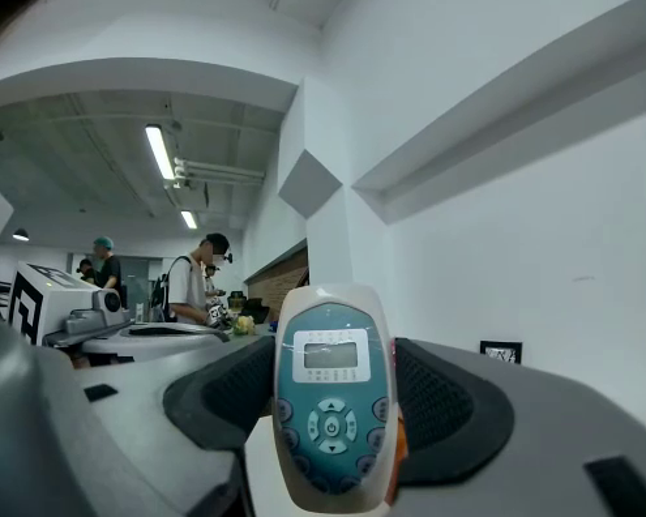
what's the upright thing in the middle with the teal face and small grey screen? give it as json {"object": "remote control"}
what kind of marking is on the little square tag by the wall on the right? a black and white pattern
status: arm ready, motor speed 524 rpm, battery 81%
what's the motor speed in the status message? the motor speed is 524 rpm.
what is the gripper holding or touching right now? a white and teal remote control
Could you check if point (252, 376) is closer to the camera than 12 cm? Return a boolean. true
